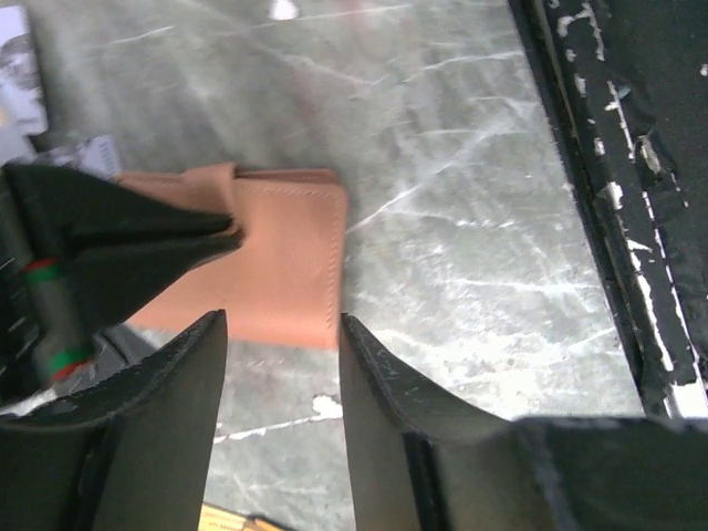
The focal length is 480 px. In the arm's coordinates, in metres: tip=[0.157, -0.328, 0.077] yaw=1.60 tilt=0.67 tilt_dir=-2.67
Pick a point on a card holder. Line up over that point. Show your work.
Card holder: pixel (272, 282)
Spot straight below the gripper: (329, 275)
Error right in the picture ≈ -0.024 m
Error up in the picture ≈ -0.005 m
Picture right, in the arm's axes = (cos(yaw), sin(yaw)) = (cos(1.60), sin(1.60)) = (-0.029, 1.000)
Picture up, in the arm's axes = (-sin(yaw), cos(yaw)) = (-1.000, -0.029)
Move = error right × picture right + error up × picture up = -0.024 × (-0.029, 1.000) + (-0.005) × (-1.000, -0.029) = (0.006, -0.024) m
New position = tip + move = (0.157, -0.328) + (0.006, -0.024) = (0.163, -0.352) m
Distance to move = √(0.006² + (-0.024)²) = 0.025 m
Lined up before moving (within 0.02 m)? 0.025 ≥ 0.02, so no
